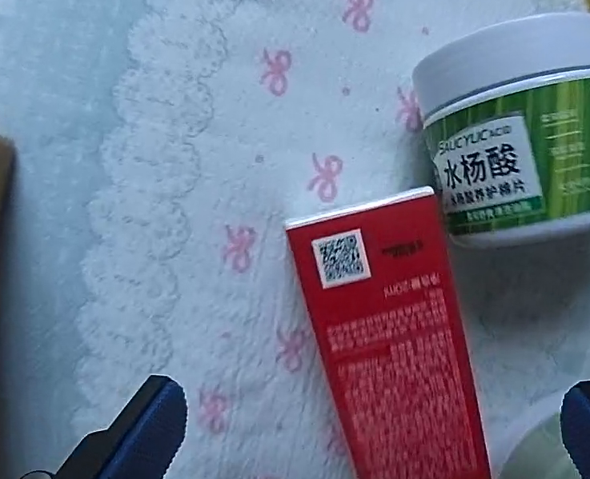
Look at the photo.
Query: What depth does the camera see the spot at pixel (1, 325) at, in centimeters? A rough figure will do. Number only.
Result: 16
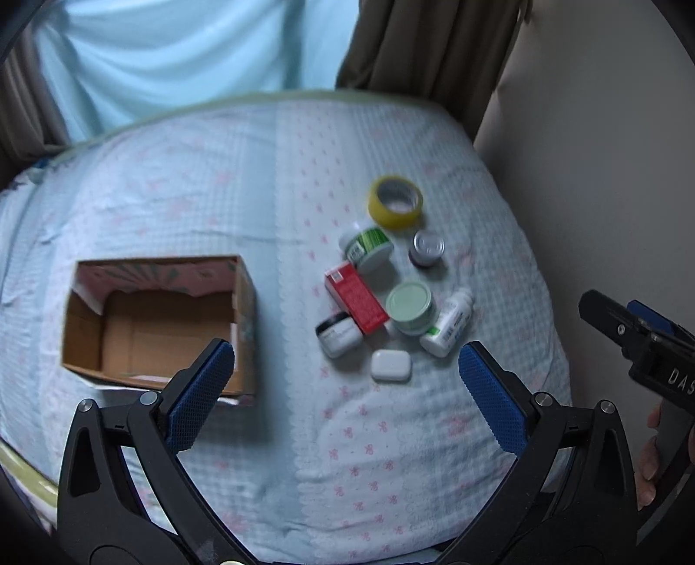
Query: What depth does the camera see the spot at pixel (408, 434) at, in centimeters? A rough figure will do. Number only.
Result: 30
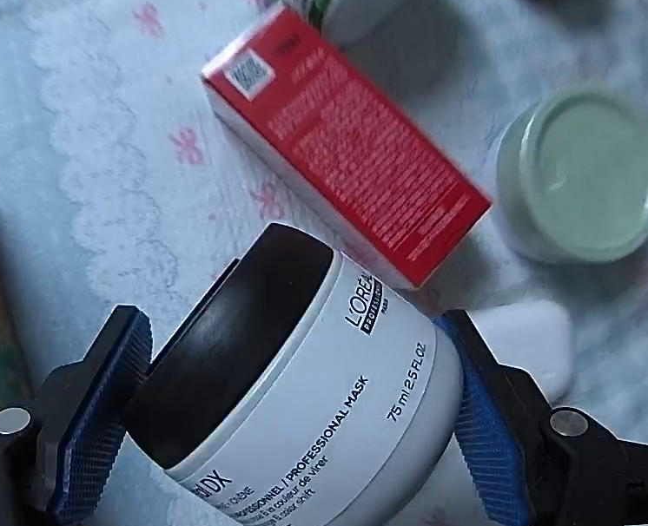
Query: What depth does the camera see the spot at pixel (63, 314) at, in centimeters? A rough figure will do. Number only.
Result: 21
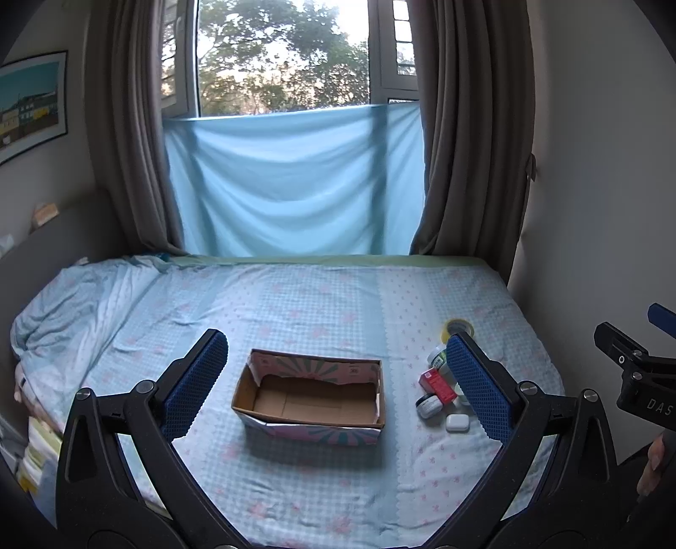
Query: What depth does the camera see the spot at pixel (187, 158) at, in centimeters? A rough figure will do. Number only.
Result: 107
